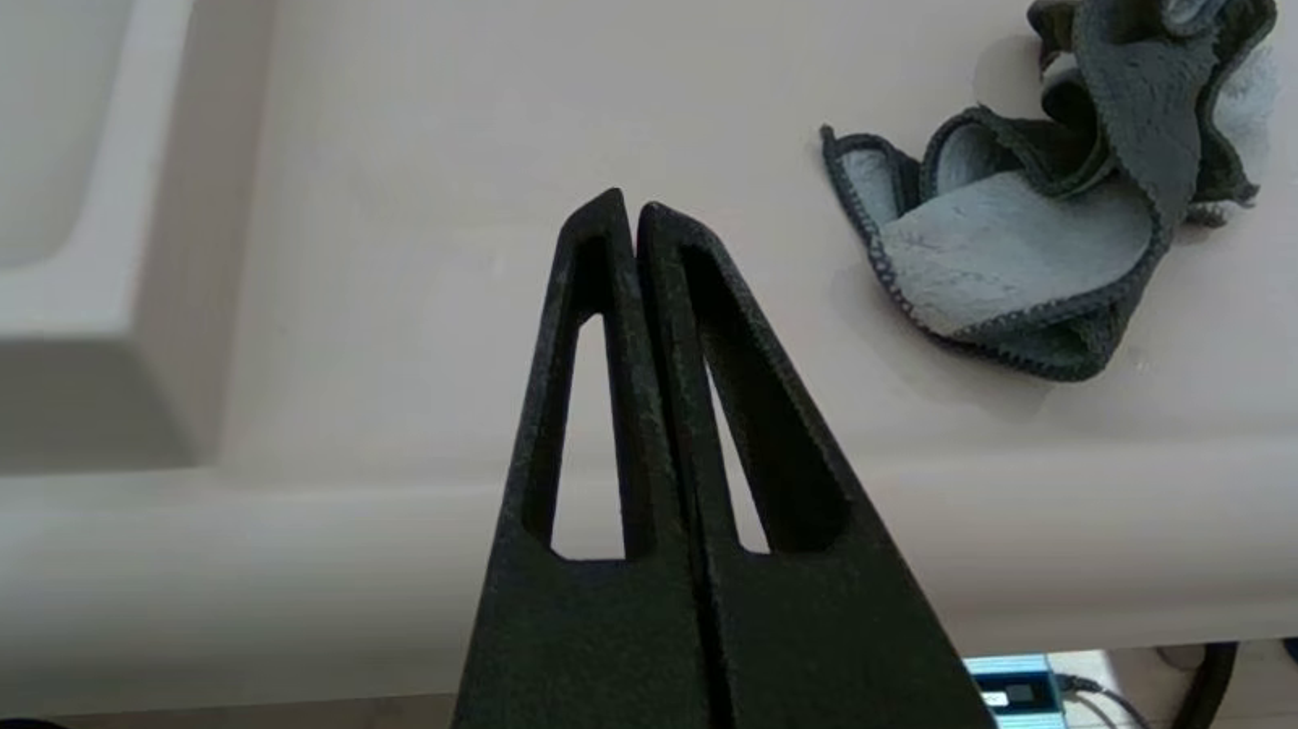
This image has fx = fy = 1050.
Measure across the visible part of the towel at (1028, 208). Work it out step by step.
Actual span ≈ 12.4 cm
Edges: (887, 296), (1262, 65)
Span in pixels = √((1262 - 887)² + (296 - 65)²) = 440 px
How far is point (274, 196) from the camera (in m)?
0.30
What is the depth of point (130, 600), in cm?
22.8
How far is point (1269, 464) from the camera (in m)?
0.26
